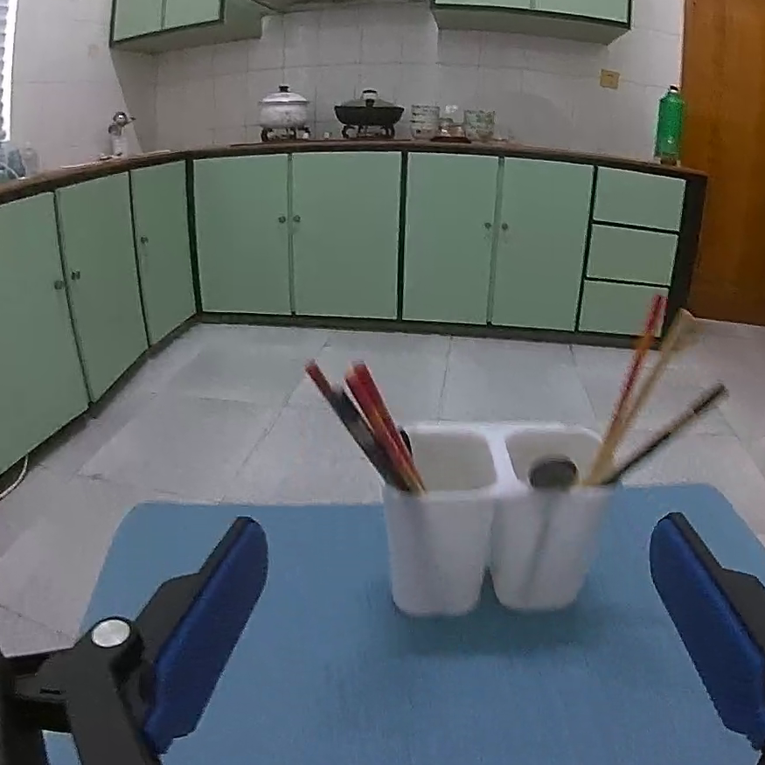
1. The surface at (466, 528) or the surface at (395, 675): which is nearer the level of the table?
surface at (395, 675)
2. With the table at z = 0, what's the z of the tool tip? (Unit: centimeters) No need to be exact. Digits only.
23
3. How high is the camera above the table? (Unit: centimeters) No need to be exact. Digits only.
32
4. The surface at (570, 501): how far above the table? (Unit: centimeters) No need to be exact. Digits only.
11
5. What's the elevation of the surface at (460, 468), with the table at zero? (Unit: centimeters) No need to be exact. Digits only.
10
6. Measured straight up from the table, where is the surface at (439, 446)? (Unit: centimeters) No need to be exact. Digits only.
11
